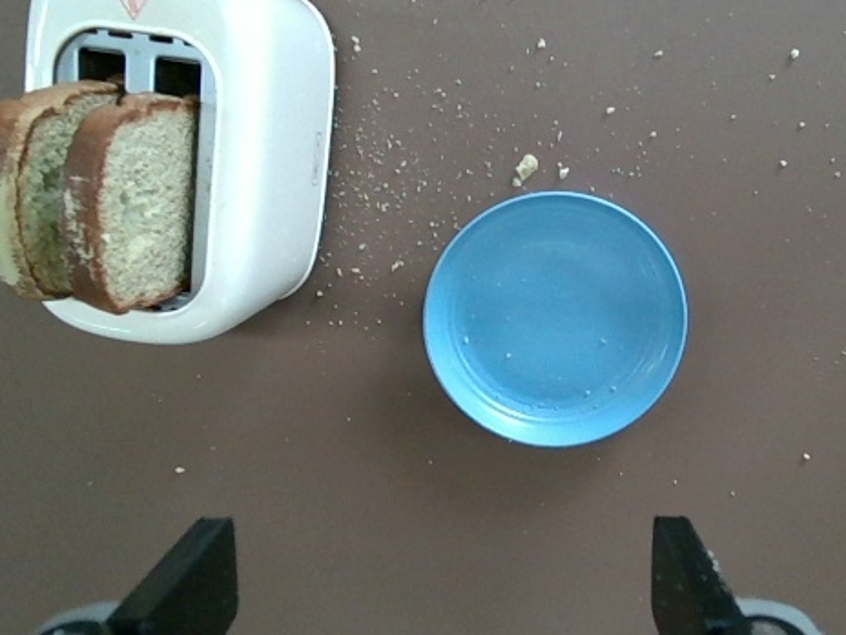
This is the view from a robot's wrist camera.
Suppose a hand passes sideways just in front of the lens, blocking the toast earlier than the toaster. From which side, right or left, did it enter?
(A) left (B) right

A

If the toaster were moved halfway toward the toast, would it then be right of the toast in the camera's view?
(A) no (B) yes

B

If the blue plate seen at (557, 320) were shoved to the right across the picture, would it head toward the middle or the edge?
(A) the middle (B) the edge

B

